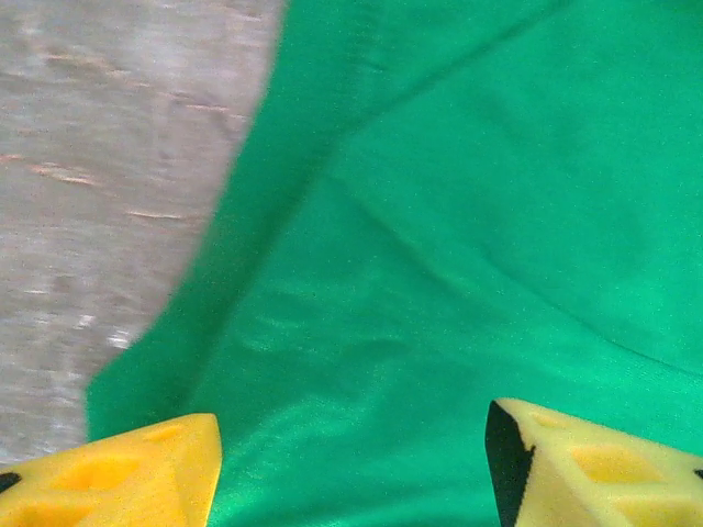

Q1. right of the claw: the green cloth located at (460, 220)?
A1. Yes.

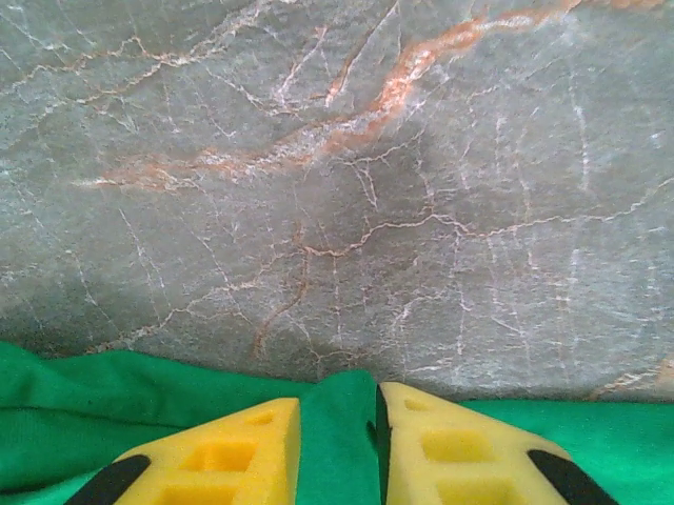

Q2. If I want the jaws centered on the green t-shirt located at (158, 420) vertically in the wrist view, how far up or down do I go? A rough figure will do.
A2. 3cm down.

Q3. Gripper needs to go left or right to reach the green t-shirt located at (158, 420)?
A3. Left.

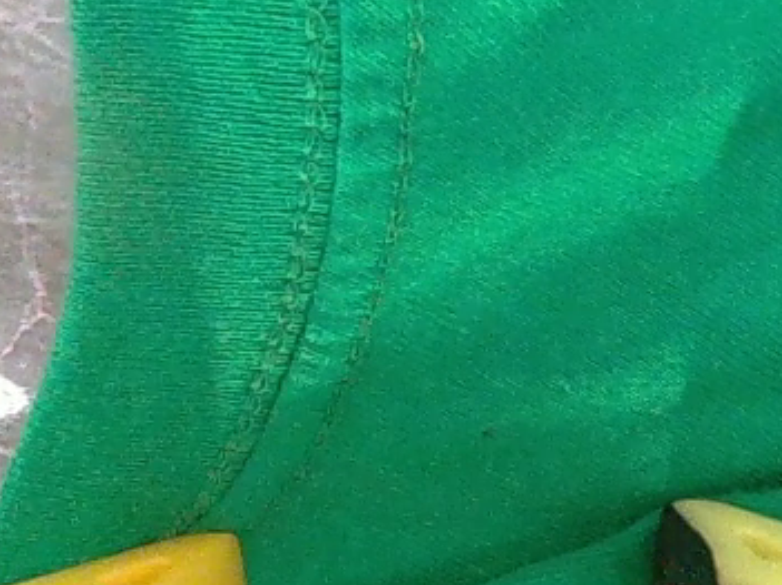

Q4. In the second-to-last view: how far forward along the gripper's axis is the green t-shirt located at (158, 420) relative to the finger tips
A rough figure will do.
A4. 2cm.

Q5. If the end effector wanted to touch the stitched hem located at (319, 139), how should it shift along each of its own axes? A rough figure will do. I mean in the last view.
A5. 1cm to the left, 4cm up, 1cm forward.

